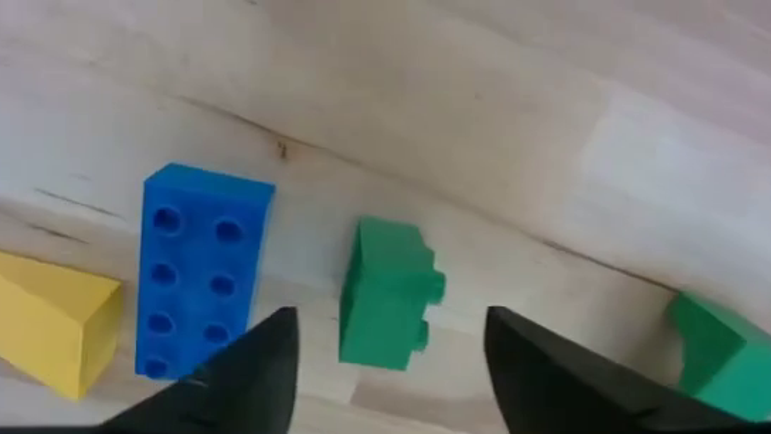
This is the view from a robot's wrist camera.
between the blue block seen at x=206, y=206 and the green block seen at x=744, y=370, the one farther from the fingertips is the green block.
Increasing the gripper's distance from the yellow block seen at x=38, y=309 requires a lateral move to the right.
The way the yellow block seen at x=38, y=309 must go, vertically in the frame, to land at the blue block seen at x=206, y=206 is up.
